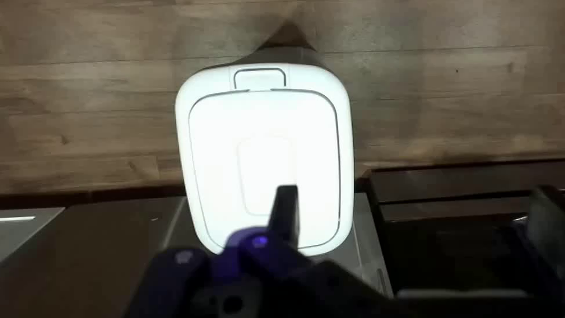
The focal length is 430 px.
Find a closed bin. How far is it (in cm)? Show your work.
Pixel: (265, 151)
Opposite edges: (179, 148), (352, 134)
Size in the image = √((352 - 179)² + (148 - 134)²) = 174 px
Actual size ≈ 30.5 cm
Distance from the camera = focal length × actual size / size in the image = 430 × 30.5 / 174 = 75.4 cm
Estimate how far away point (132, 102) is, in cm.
131.7
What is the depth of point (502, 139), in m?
1.394
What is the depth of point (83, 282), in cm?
91.5
